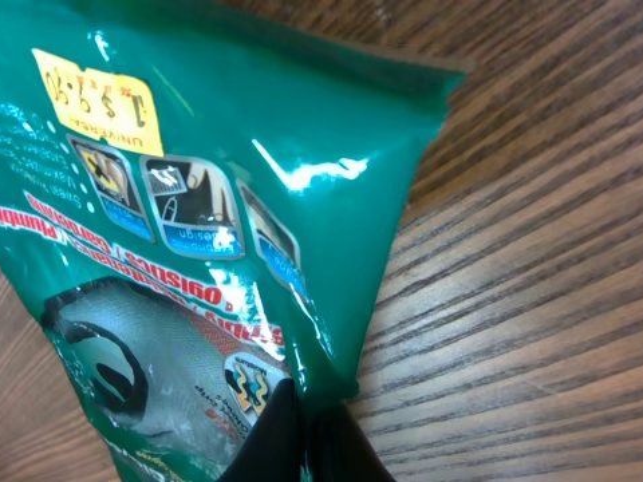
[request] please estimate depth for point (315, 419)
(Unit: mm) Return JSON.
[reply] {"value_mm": 75}
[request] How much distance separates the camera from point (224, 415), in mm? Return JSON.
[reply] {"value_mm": 125}
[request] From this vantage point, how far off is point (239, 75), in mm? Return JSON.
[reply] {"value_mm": 76}
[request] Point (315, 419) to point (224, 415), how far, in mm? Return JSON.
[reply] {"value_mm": 60}
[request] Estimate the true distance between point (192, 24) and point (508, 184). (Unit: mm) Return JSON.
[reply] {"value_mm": 70}
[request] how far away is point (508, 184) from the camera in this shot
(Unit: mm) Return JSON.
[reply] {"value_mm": 90}
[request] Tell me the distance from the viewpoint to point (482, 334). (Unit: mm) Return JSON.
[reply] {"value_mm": 112}
